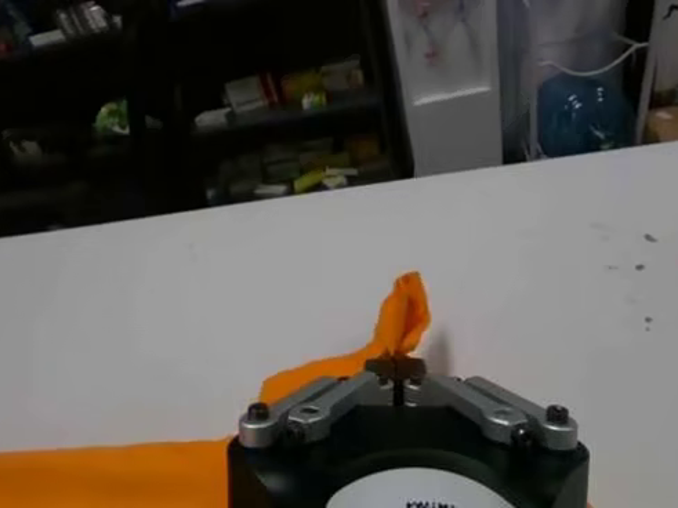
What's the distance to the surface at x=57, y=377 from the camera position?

As far as I can tell, the surface at x=57, y=377 is 350mm from the camera.

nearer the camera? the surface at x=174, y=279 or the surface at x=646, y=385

Of the surface at x=174, y=279 and the surface at x=646, y=385, nearest the camera position is the surface at x=646, y=385.

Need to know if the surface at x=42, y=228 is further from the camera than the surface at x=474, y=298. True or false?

true

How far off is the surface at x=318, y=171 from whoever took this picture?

The distance between the lens and the surface at x=318, y=171 is 1825mm.

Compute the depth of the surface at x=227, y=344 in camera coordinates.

The range from the camera to the surface at x=227, y=344 is 326mm.

